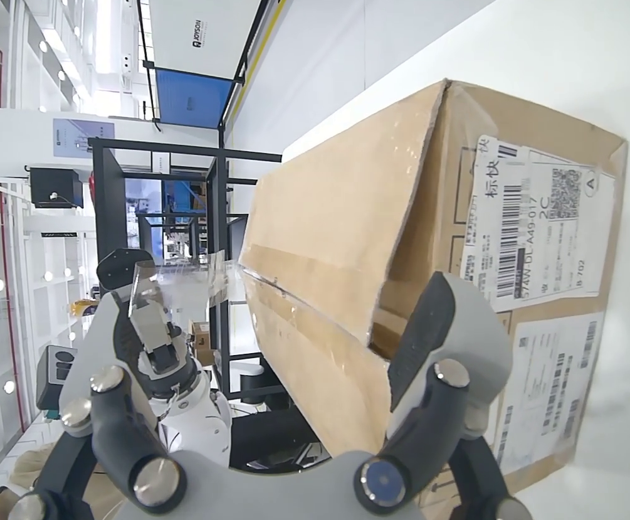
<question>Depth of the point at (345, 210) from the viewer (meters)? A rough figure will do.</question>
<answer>0.18 meters, roughly.</answer>
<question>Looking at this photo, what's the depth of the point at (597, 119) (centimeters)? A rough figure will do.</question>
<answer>22 centimeters.</answer>
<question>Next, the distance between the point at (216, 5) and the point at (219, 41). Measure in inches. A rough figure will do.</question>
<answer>18 inches</answer>
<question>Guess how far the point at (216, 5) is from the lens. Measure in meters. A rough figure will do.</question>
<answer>Roughly 2.53 meters from the viewpoint.</answer>
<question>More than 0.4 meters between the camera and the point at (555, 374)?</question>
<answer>No</answer>
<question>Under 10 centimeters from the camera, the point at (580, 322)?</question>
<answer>No</answer>
